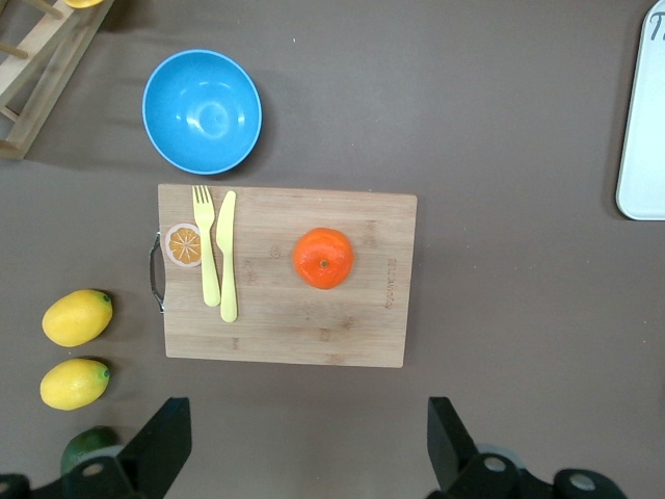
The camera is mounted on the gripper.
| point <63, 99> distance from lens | 50.1 cm |
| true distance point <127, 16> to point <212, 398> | 51.2 cm |
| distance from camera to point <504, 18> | 48.7 cm |
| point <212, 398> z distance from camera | 58.0 cm |
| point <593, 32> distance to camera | 49.1 cm |
